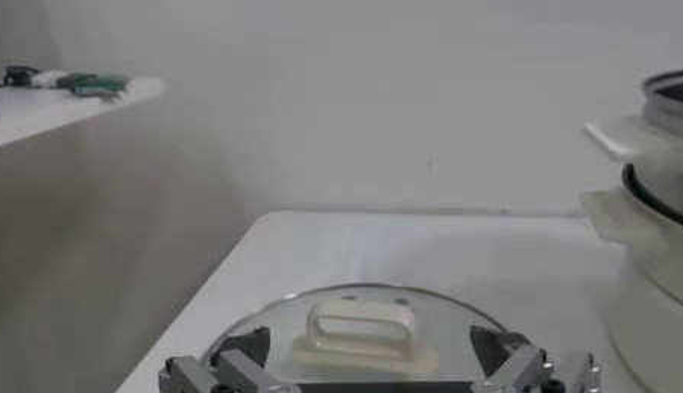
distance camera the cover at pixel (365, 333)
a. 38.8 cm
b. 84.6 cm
a.
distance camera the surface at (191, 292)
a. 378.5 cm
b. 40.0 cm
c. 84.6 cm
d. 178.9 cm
c.
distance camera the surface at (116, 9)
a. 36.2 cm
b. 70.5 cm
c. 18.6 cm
b.
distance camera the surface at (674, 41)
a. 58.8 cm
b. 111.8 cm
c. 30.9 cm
a.
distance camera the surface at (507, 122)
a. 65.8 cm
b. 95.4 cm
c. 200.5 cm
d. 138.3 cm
a.
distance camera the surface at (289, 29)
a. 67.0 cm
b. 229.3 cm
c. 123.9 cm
a.
